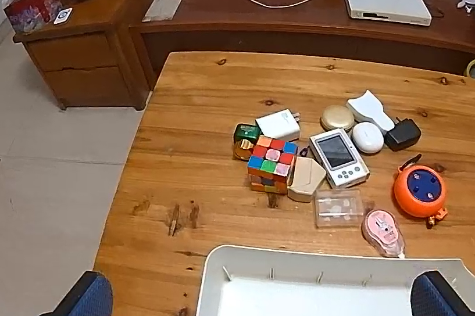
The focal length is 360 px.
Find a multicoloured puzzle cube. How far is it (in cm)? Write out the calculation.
Position in the image: (271, 160)
Opposite edges: (264, 191), (276, 139)
Size in pixels = √((276 − 264)² + (191 − 139)²) = 53 px
Real size ≈ 7.2 cm
Distance from the camera = focal length × real size / size in pixels = 360 × 7.2 / 53 = 48.9 cm
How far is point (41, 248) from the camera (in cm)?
114.9
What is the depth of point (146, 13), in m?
1.300
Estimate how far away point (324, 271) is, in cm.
40.0
